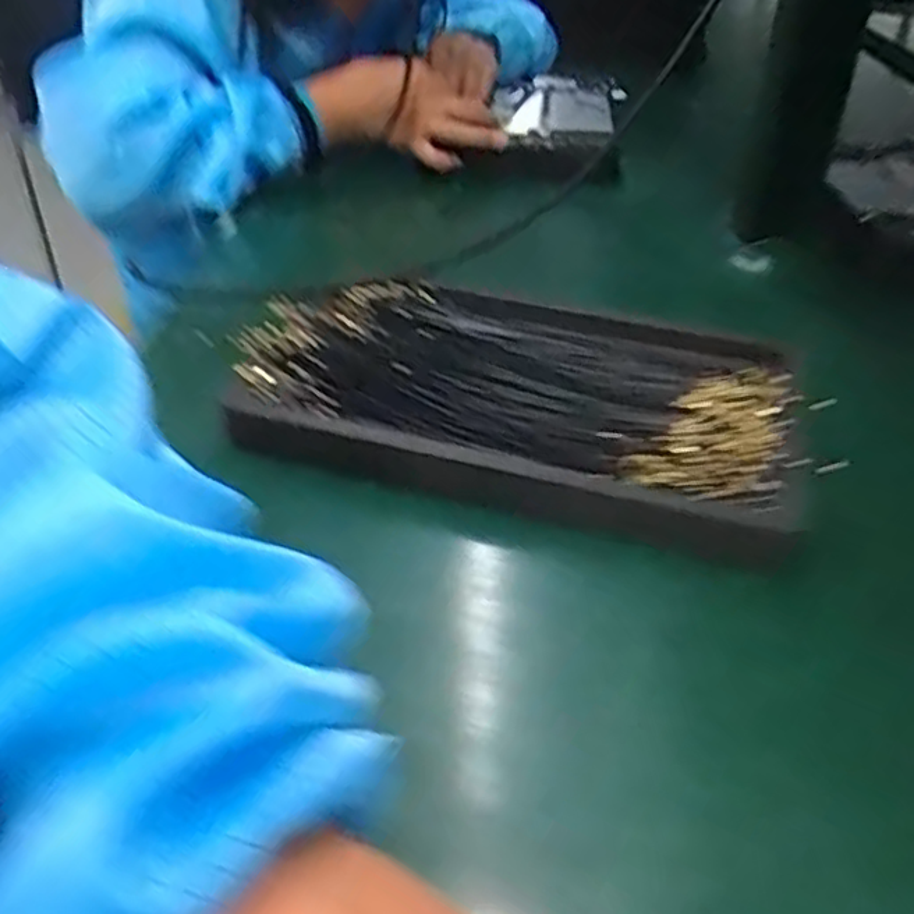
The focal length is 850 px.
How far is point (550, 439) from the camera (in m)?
0.397
